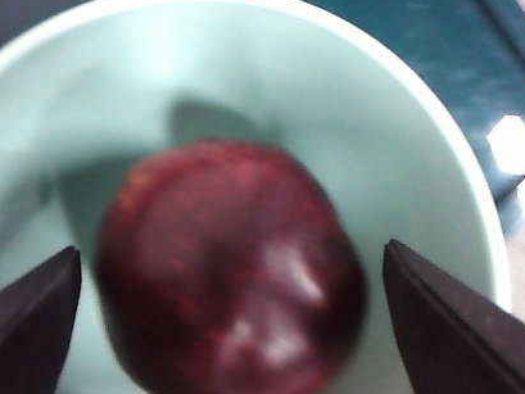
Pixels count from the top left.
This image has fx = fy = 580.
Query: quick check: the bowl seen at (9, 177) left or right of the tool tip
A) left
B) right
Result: A
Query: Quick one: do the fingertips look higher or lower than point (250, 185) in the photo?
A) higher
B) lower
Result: B
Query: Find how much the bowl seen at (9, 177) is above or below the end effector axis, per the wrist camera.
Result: up 0.4 in
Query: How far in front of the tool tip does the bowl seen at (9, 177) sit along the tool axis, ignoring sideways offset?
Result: 0.7 in
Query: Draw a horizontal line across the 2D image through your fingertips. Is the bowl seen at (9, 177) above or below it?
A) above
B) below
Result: A
